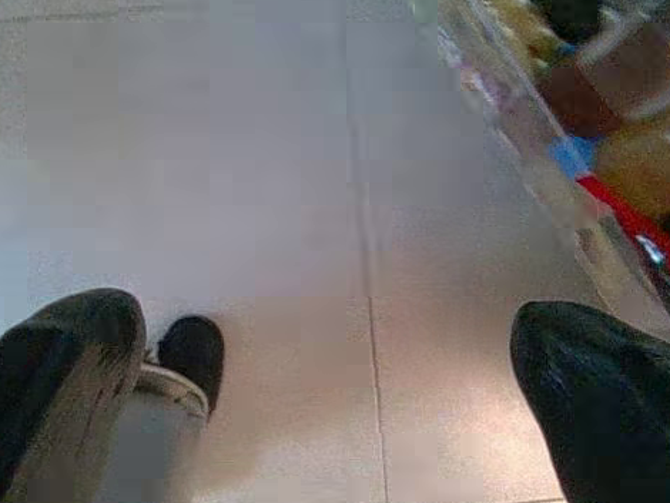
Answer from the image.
Which object lies further away from the lens, the surface at x=476, y=396 or the surface at x=106, y=338?
Of the two, the surface at x=476, y=396 and the surface at x=106, y=338, the farther is the surface at x=476, y=396.
Is the surface at x=153, y=201 more than 41 cm from where the picture was taken?
Yes.
What's the distance to the surface at x=335, y=287 from the camera position?
The surface at x=335, y=287 is at a depth of 62.8 cm.
Is the surface at x=22, y=211 more than 200 cm from where the picture was taken?
No.
How far back from the lens is the surface at x=211, y=279?
The surface at x=211, y=279 is at a depth of 62.3 cm.
distance from camera to the surface at x=312, y=231?
Seen from the camera, the surface at x=312, y=231 lies at a depth of 63.3 cm.
For the log: distance between the surface at x=211, y=279 and the surface at x=335, y=287?
The estimated distance from the surface at x=335, y=287 to the surface at x=211, y=279 is 13.5 cm.
